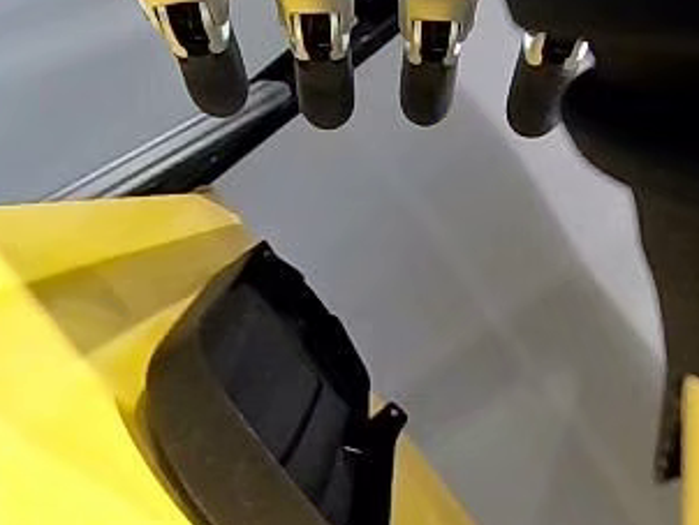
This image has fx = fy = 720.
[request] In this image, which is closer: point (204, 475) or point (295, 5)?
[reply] point (295, 5)
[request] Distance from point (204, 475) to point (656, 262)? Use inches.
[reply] 11.1 in
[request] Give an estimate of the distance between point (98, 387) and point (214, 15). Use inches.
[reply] 8.7 in
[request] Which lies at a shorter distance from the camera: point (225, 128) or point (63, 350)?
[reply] point (63, 350)
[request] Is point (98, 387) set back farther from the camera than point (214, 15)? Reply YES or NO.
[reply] YES
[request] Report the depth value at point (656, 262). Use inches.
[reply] 2.5 in
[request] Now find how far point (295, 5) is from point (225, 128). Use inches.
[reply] 19.3 in
